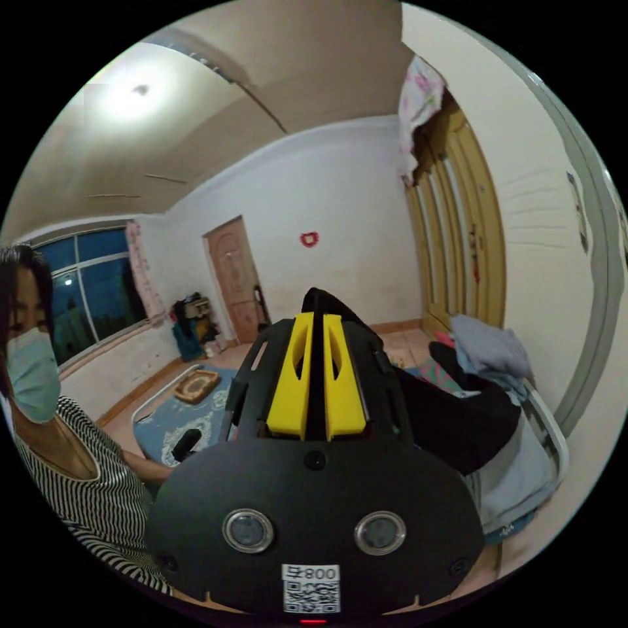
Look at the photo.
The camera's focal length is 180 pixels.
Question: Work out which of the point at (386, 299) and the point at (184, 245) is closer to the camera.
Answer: The point at (386, 299).

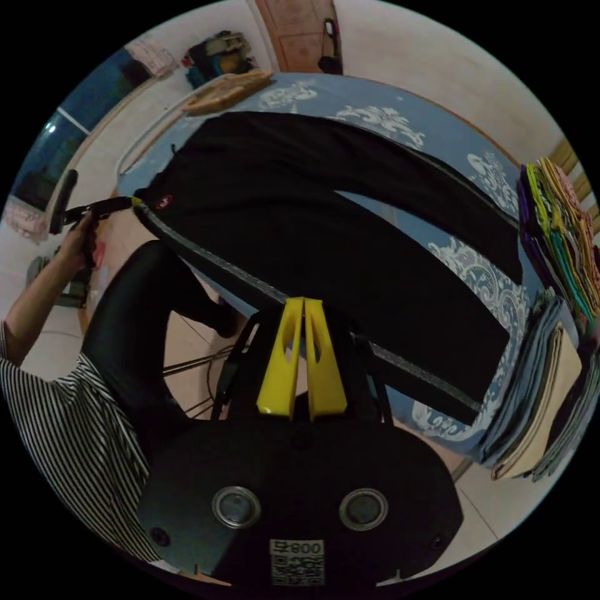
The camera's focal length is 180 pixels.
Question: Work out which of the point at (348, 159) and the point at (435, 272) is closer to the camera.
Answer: The point at (435, 272).

